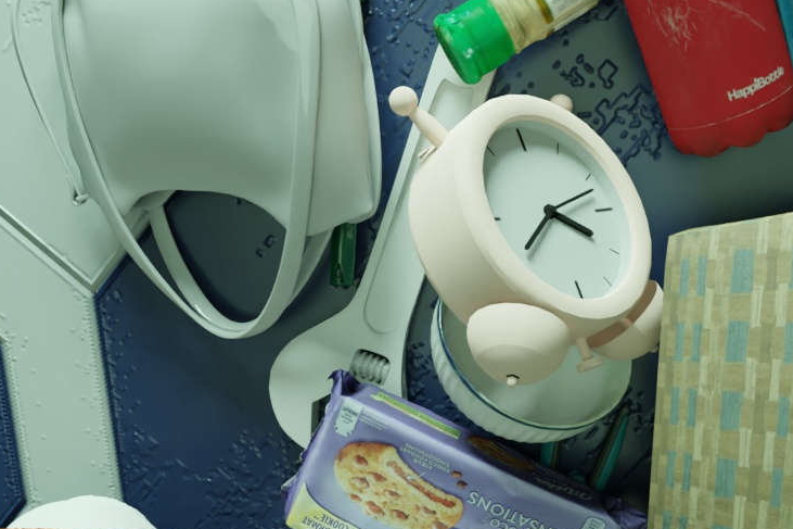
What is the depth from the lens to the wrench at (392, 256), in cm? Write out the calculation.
Edge pixels: (493, 73), (298, 446)
Physical size across the line of sight ≈ 25.6 cm
Apparent size = √((493 − 298)² + (446 − 73)²) = 421 px
Focal length ≈ 1000 px
Distance = focal length × physical size / apparent size = 1000 × 25.6 / 421 = 60.8 cm
